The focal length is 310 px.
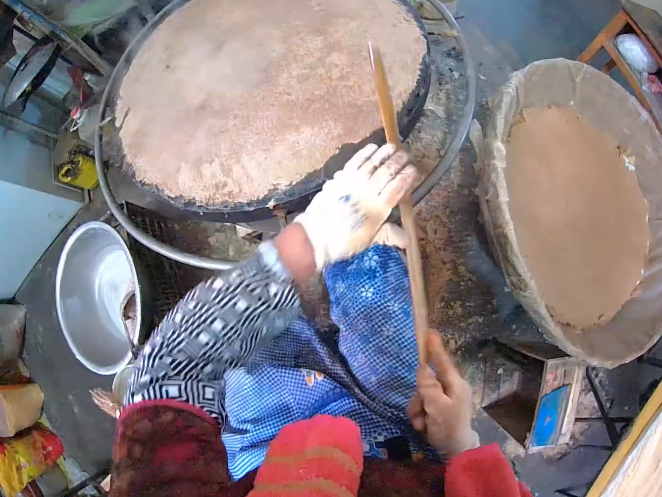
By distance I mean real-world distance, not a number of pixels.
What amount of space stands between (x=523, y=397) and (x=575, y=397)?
0.378 m

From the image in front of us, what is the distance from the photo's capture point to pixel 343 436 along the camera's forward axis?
19.3 cm

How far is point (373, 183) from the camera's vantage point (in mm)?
344

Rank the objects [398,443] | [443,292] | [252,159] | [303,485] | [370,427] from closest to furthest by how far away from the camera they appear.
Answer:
[303,485] → [398,443] → [370,427] → [252,159] → [443,292]

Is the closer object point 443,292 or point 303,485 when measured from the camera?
point 303,485

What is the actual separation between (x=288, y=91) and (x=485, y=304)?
0.849m

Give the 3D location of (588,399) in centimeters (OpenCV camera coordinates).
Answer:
(110.9, 64.1, 83.2)

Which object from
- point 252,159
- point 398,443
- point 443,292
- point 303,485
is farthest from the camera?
point 443,292

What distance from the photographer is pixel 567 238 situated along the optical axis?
60.9cm

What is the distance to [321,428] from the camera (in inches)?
7.89

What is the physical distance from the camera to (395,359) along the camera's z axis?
41.4 centimetres

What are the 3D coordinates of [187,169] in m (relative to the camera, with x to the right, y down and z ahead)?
(-0.235, -0.130, 0.448)

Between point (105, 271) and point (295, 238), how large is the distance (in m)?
0.825

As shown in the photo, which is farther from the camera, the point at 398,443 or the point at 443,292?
the point at 443,292

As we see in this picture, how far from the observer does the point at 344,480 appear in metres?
0.153

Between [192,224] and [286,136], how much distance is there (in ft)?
2.341

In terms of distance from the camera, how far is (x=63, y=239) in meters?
1.091

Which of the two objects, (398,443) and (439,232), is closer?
(398,443)

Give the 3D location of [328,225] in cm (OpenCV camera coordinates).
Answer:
(-0.3, -2.6, 33.8)

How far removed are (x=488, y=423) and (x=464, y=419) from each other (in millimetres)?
792

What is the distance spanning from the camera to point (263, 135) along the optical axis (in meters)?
0.441

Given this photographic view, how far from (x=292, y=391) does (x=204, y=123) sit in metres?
0.468

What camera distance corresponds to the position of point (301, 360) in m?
0.499
